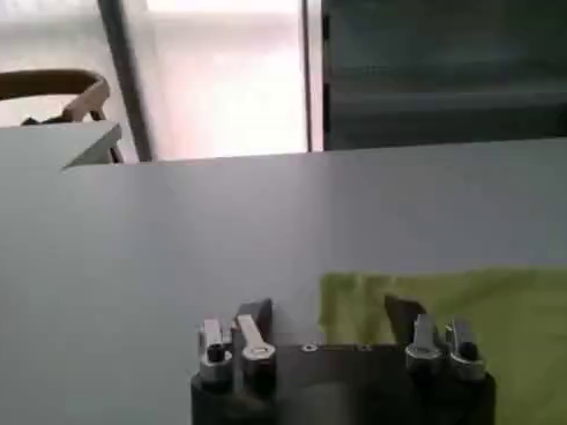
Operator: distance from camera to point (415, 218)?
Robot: about 30.7 centimetres
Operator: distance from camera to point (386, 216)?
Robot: about 31.4 centimetres
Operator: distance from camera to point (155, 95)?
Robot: about 156.1 centimetres
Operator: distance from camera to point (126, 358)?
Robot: about 20.4 centimetres
